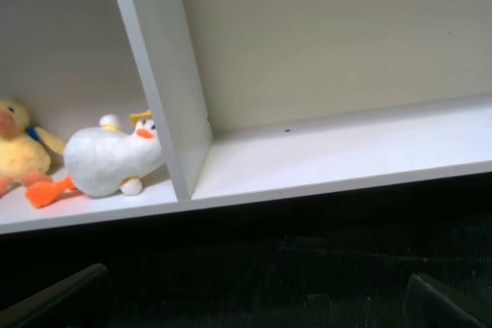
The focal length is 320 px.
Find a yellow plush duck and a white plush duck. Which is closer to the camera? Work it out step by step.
Yellow plush duck: at (14, 150), depth ≈ 39.8 cm
White plush duck: at (111, 157), depth ≈ 32.7 cm
Compare the depths: 32.7 < 39.8
Answer: white plush duck
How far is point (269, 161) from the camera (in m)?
0.375
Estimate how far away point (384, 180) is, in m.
0.312
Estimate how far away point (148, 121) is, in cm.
33.9
